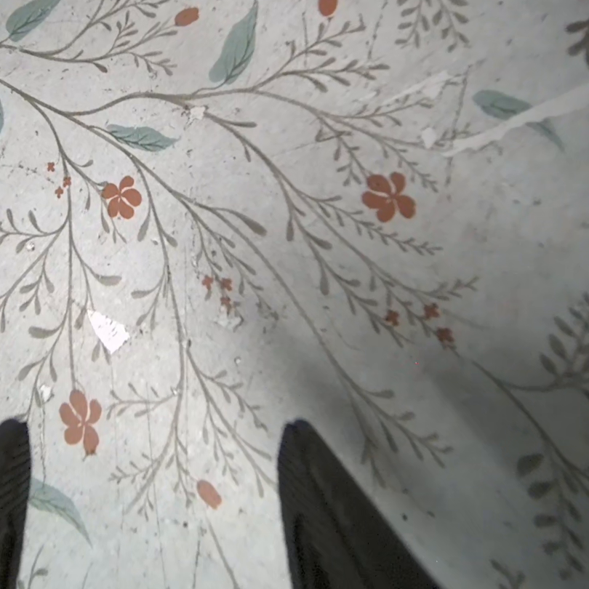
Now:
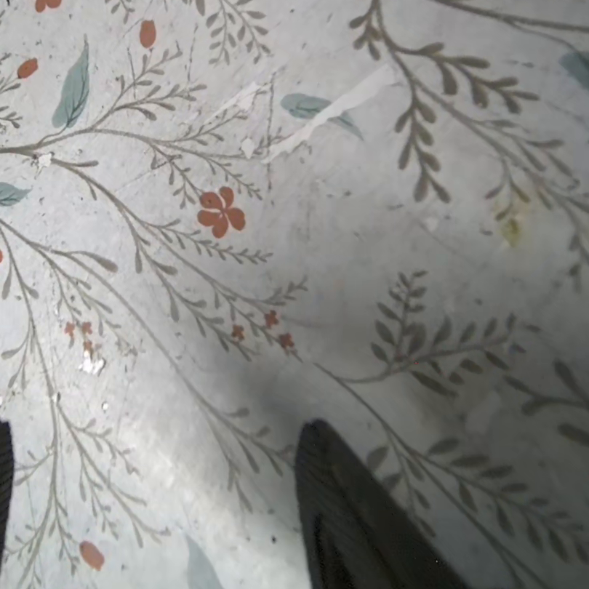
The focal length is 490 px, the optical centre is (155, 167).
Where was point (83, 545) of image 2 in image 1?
[200, 483]
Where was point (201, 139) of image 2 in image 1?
[375, 120]
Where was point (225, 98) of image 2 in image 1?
[408, 82]
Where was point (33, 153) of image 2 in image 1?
[184, 103]
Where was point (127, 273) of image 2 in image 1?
[276, 239]
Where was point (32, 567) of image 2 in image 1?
[145, 492]
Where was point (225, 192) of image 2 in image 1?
[396, 177]
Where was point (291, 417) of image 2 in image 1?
[439, 408]
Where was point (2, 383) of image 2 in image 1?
[130, 320]
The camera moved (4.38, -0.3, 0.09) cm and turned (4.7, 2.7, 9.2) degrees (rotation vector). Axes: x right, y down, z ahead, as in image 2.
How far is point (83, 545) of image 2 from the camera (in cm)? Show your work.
In image 1: (200, 483)
Lens distortion: small, but non-square pixels can throw off triangulation
Depth ≈ 14.3 cm
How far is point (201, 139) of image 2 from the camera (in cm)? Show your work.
In image 1: (375, 120)
Lens distortion: small
Corrected for the turn = (375, 120) rotated by (-4.7, -2.7, -9.2) degrees = (340, 129)
Shift in x = 340 − 201 = 139 px
Pixels from centre = 340 − 155 = 185 px
Depth = (focal length × move right − pixels from centre × move ahead) ÷ shift = (490 × 4.38 − 185 × 0.09) ÷ 139 = (2146.2 − 16.65) ÷ 139 = 2129.55 ÷ 139 = 15.3 cm
